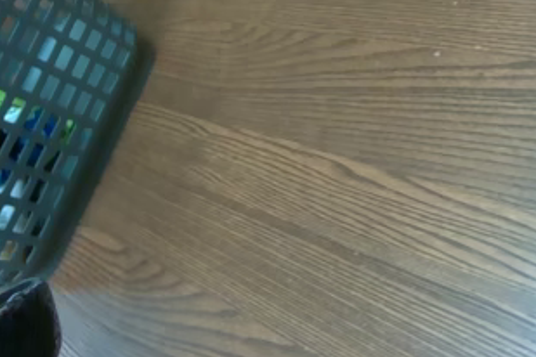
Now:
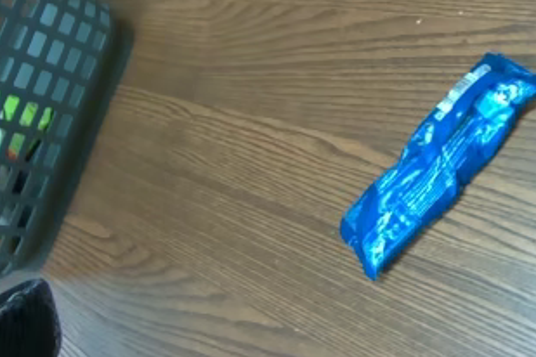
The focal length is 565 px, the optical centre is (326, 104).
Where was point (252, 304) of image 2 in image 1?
[262, 321]
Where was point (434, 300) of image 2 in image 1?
[444, 323]
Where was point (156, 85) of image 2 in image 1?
[176, 104]
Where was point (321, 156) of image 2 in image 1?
[337, 179]
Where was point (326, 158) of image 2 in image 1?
[342, 181]
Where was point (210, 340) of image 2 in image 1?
[219, 356]
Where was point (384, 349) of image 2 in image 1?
out of view
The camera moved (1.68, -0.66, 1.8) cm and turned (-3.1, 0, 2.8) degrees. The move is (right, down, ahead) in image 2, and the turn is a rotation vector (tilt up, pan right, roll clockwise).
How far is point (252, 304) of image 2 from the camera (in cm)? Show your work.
Same point in image 1: (262, 321)
Lens distortion: small
Corrected for the turn = (262, 321) rotated by (3.1, 0, -2.8) degrees = (273, 289)
Parallax in x = 273 − 252 = 21 px
Pixels from centre = 273 − 326 = -53 px
Depth = (focal length × move right − pixels from centre × move ahead) ÷ parallax = (565 × 1.68 − (-53) × 1.8) ÷ 21 = (949.2 − (-95.4)) ÷ 21 = 1044.6 ÷ 21 = 49.7 cm
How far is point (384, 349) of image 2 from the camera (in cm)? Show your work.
Same point in image 1: out of view, so can't triangulate
Depth ≈ 41.3 cm
